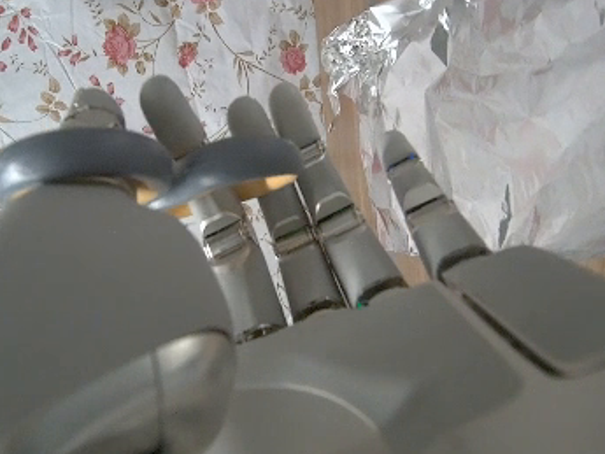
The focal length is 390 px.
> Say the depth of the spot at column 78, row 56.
The camera is 64.3 cm from the spot at column 78, row 56.
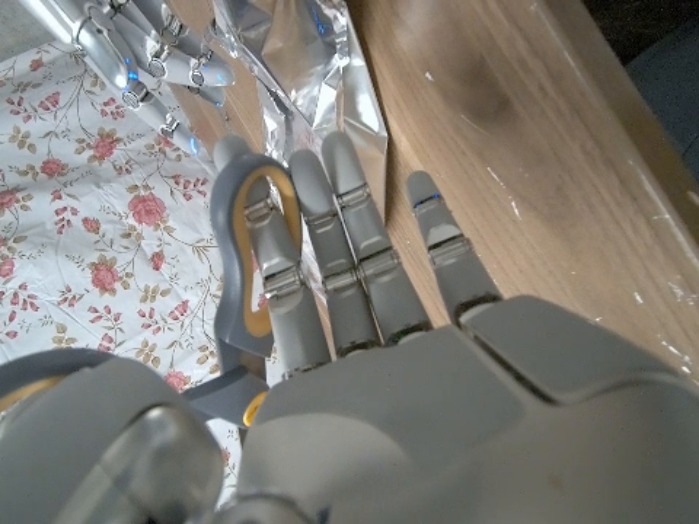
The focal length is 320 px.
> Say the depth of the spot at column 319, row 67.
The camera is 23.1 cm from the spot at column 319, row 67.
